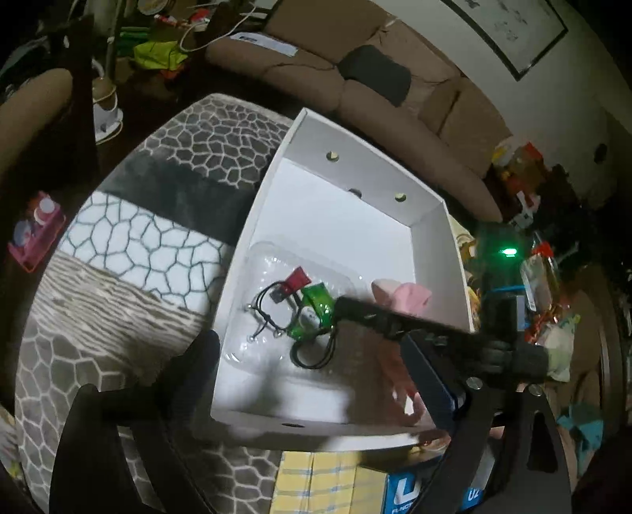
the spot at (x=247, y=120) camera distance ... 41.2 cm
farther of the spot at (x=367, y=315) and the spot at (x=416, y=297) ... the spot at (x=416, y=297)
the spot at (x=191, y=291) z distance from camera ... 23.7 cm
